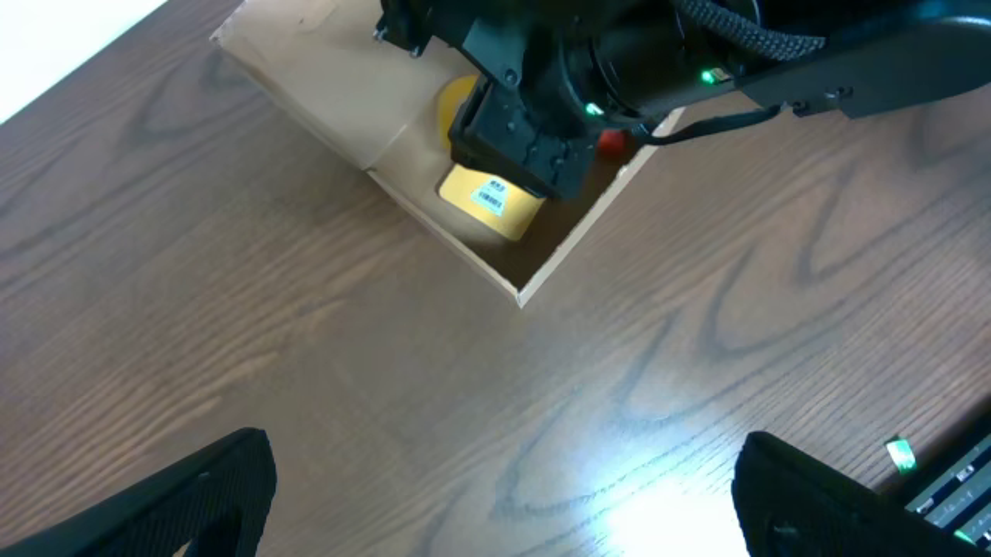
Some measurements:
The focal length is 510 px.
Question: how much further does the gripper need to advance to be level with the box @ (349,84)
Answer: 31.4 centimetres

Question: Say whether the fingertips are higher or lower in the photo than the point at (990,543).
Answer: Higher

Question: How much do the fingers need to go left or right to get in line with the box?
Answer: Left by 10.8 centimetres

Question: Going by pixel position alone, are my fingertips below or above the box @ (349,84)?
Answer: Below

